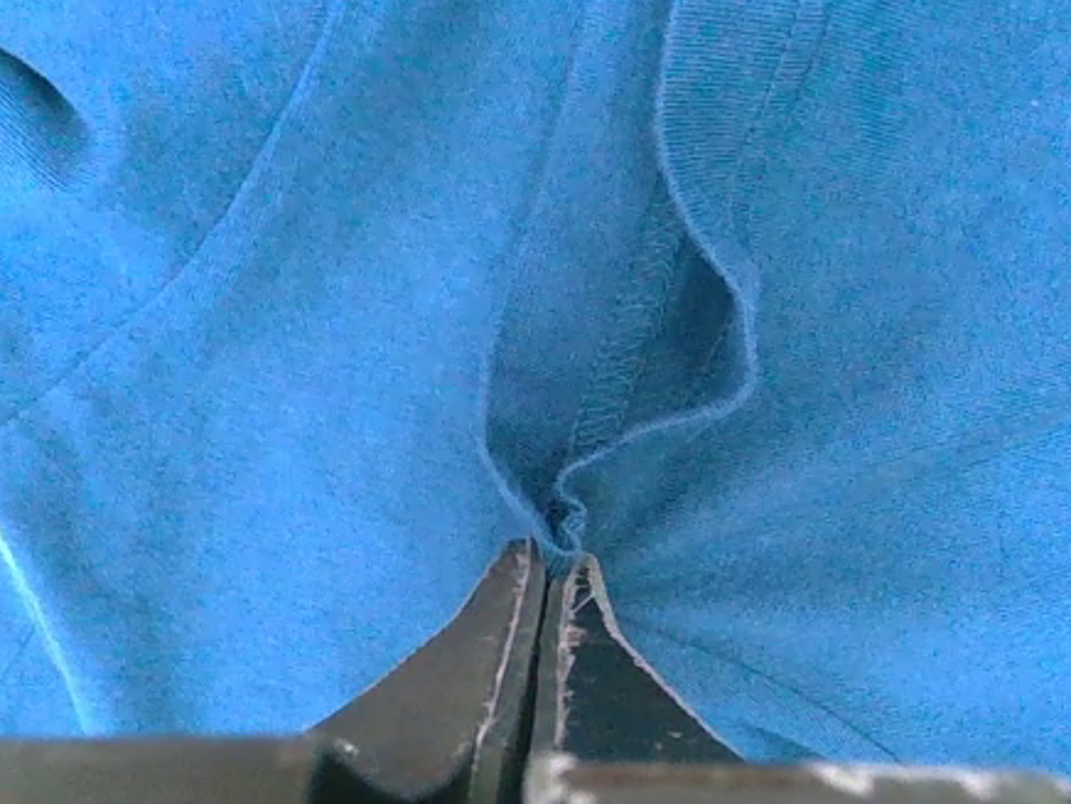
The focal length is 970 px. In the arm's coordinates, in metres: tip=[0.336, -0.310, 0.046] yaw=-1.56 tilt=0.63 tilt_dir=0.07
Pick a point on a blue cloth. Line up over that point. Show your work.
Blue cloth: at (858, 252)
Spot straight below the gripper: (558, 532)
Error right in the picture ~ 0.048 m
Error up in the picture ~ 0.048 m
Picture right, in the arm's axes = (cos(yaw), sin(yaw)) = (cos(-1.56), sin(-1.56)) = (0.011, -1.000)
Picture up, in the arm's axes = (-sin(yaw), cos(yaw)) = (1.000, 0.011)
Move = error right * picture right + error up * picture up = 0.048 * (0.011, -1.000) + 0.048 * (1.000, 0.011) = (0.049, -0.047) m
New position = tip + move = (0.336, -0.310) + (0.049, -0.047) = (0.385, -0.357) m
Distance to move = sqrt(0.049**2 + (-0.047)**2) = 0.068 m
Already lined up (within 0.02 m)? 0.068 >= 0.02, so no
